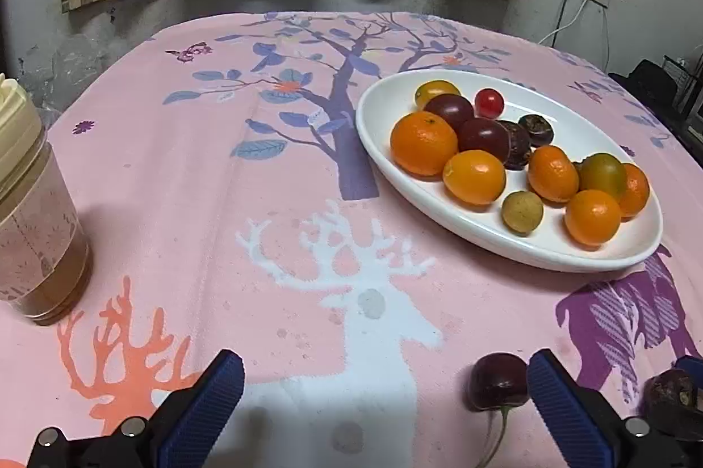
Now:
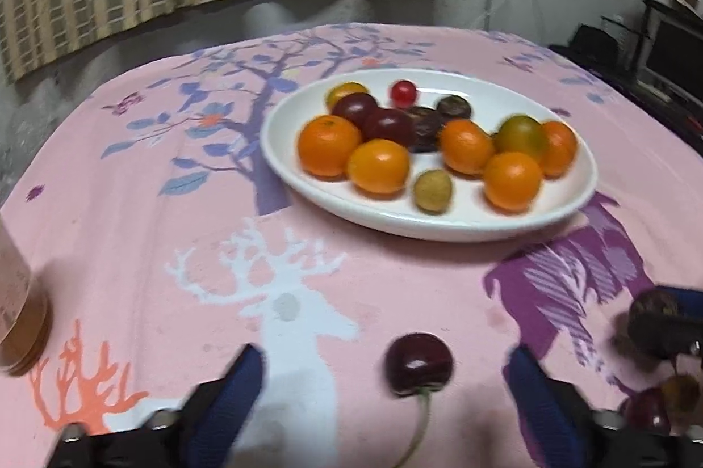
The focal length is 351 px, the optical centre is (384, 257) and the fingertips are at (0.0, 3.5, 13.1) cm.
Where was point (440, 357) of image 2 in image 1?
[523, 380]
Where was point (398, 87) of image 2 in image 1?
[486, 94]
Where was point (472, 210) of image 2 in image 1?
[552, 237]
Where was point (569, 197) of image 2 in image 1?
[639, 245]
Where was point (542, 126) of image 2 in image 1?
[623, 168]
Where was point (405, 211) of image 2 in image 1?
[494, 226]
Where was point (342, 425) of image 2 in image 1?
[419, 432]
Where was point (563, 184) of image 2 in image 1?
[633, 229]
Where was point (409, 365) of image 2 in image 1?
[499, 384]
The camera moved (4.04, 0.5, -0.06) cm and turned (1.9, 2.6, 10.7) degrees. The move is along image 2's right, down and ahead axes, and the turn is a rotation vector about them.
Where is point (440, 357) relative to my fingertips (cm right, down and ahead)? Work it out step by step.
Match in image 1: (523, 380)
Lens distortion: too large to triangulate
Depth ≈ 13.6 cm
Right of the camera ≈ 2.2 cm
Down from the camera ≈ 4.1 cm
Offset = (right, down, depth) - fingertips = (2.2, 4.1, 13.6) - (0.0, 3.5, 13.1) = (2.2, 0.6, 0.5) cm
Would closing now pinch that exact spot? maybe
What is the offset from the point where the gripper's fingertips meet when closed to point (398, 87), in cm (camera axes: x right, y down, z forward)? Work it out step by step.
Match in image 1: (486, 94)
Lens distortion: too large to triangulate
Depth ≈ 30.5 cm
Right of the camera ≈ 1.3 cm
Down from the camera ≈ -16.2 cm
Offset = (right, down, depth) - fingertips = (1.3, -16.2, 30.5) - (0.0, 3.5, 13.1) = (1.3, -19.7, 17.4) cm
Would closing now pinch that exact spot? no
